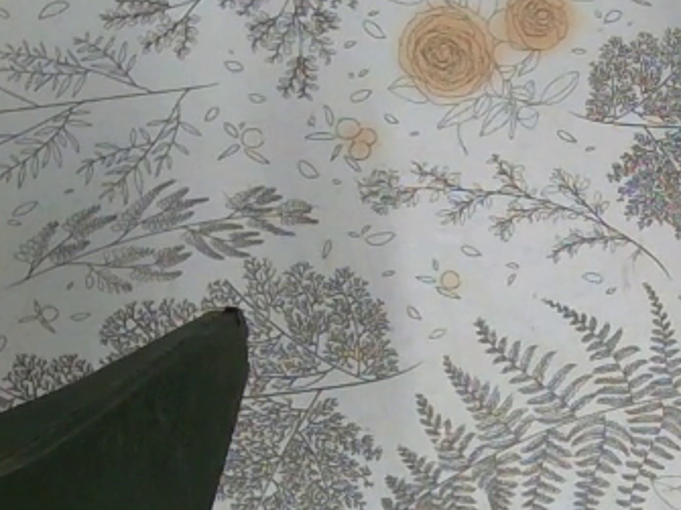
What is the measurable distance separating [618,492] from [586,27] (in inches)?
7.59

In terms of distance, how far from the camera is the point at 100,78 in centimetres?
35.1

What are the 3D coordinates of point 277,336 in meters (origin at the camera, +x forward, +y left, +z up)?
(0.344, 0.022, -0.031)

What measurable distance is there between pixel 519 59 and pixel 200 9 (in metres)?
0.128

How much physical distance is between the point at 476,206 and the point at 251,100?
9.7 cm

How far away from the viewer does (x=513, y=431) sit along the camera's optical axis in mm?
342

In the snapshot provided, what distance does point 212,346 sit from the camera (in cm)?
14.0

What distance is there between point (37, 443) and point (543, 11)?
308mm

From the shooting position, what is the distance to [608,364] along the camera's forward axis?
0.344m

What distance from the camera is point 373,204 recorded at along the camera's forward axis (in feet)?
1.142

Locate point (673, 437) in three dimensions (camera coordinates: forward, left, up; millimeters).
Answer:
(342, -136, -76)

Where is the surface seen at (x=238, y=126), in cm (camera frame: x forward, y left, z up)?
(35.0, 3.7, 5.0)

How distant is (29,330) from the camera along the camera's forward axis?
0.344 m

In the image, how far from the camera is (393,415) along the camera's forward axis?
342 mm

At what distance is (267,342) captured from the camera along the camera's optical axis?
0.344m

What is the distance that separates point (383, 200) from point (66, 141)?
119 millimetres

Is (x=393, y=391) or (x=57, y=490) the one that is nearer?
(x=57, y=490)

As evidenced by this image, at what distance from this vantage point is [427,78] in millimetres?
352

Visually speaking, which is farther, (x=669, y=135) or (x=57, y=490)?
(x=669, y=135)

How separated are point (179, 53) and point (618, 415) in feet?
0.737

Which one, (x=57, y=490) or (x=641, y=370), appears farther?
(x=641, y=370)
